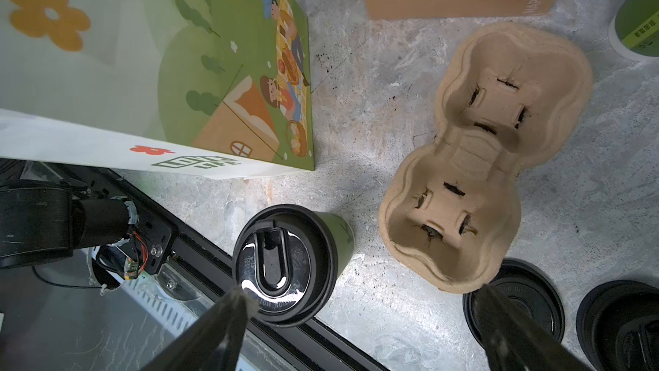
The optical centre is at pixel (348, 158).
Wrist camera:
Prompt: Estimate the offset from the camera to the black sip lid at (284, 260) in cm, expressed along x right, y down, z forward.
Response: -5.8, 7.1, 18.6

